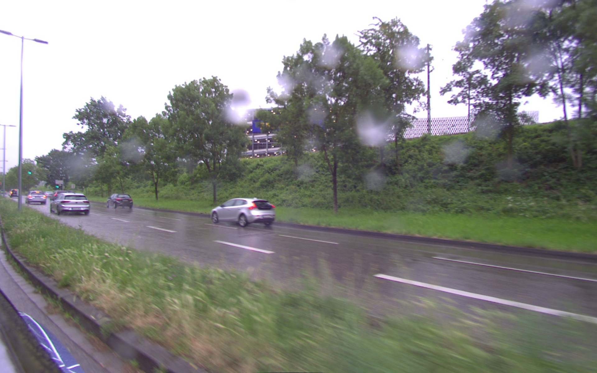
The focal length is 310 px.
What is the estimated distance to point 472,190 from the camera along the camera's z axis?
726 inches

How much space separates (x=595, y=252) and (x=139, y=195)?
6011cm

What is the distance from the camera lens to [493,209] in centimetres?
1551

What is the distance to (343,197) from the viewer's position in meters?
23.8

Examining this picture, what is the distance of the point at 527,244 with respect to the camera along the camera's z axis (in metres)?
9.26

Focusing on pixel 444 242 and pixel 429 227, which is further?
pixel 429 227

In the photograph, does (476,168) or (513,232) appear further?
(476,168)

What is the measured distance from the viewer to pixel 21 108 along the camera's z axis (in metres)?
17.9

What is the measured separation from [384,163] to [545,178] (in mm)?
9306

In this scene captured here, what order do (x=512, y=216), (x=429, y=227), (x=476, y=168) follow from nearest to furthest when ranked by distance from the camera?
(x=429, y=227) → (x=512, y=216) → (x=476, y=168)

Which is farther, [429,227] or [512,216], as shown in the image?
[512,216]

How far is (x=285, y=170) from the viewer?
36.0 metres

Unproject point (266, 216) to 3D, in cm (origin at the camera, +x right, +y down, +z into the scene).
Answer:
(-127, 138, 1419)

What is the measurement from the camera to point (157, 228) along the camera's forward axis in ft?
47.1

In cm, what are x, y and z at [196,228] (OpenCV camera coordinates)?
(-479, 206, 1530)

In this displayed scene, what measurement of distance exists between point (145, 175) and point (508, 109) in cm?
3649

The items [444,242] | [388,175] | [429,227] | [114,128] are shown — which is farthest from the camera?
[114,128]

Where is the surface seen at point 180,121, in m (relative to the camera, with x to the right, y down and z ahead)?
(-9.70, -5.29, 26.45)

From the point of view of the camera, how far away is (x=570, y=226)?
11588mm

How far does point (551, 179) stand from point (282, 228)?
49.2 ft

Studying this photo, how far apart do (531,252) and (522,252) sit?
22cm

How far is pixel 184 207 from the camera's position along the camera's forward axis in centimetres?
3197

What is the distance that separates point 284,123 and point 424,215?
9.26 metres
